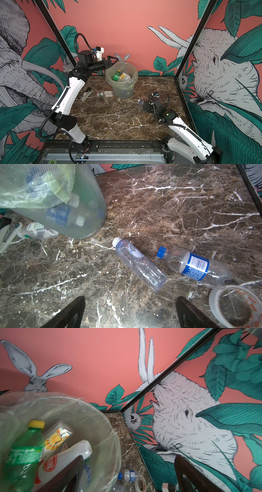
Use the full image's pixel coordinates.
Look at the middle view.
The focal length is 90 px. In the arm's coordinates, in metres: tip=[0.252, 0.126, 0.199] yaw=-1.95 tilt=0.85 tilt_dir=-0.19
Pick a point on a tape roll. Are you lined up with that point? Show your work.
Tape roll: pixel (233, 305)
Going straight down, the gripper lands at: (142, 291)
Error right in the image: about 0.219 m
Error up in the image: about -0.028 m
Image right, in the arm's axes = (cos(yaw), sin(yaw)) = (cos(-1.95), sin(-1.95)) = (-0.370, -0.929)
Image up, in the arm's axes = (-sin(yaw), cos(yaw)) = (0.929, -0.370)
Move = error right * image right + error up * image up = 0.219 * (-0.370, -0.929) + (-0.028) * (0.929, -0.370) = (-0.107, -0.193) m
Goal = tip + move = (0.252, 0.126) + (-0.107, -0.193) = (0.145, -0.067) m
Distance to move = sqrt((-0.107)^2 + (-0.193)^2) = 0.221 m
Lined up (within 0.02 m)? 0.221 >= 0.02, so no
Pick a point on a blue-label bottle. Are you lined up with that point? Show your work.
Blue-label bottle: pixel (194, 264)
Going straight down, the gripper lands at: (142, 291)
Error right in the image: about 0.126 m
Error up in the image: about 0.057 m
Image right, in the arm's axes = (cos(yaw), sin(yaw)) = (cos(-1.95), sin(-1.95)) = (-0.370, -0.929)
Image up, in the arm's axes = (-sin(yaw), cos(yaw)) = (0.929, -0.370)
Move = error right * image right + error up * image up = 0.126 * (-0.370, -0.929) + 0.057 * (0.929, -0.370) = (0.006, -0.138) m
Goal = tip + move = (0.252, 0.126) + (0.006, -0.138) = (0.258, -0.012) m
Distance to move = sqrt(0.006^2 + (-0.138)^2) = 0.138 m
Lined up (within 0.02 m)? 0.138 >= 0.02, so no
